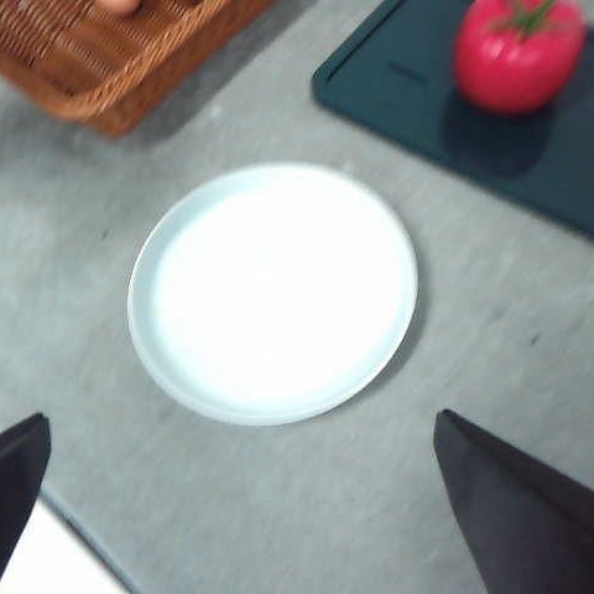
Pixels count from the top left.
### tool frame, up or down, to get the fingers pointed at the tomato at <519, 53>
Up.

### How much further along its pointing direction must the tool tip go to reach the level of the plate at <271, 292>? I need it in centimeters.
24.3 centimeters.

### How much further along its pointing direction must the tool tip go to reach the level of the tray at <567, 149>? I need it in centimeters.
27.8 centimeters.

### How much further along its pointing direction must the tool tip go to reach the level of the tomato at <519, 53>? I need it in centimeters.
26.9 centimeters.

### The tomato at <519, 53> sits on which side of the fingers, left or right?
Right.

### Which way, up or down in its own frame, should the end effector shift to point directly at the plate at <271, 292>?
Down.

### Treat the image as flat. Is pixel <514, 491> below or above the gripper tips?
Below.

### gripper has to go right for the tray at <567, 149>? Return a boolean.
True

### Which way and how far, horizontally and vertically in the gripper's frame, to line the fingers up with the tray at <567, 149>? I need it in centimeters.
Right 21.6 centimeters, then up 2.8 centimeters.

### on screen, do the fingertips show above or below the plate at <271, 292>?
Below.

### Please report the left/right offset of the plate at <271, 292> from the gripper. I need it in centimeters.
Right 1.9 centimeters.

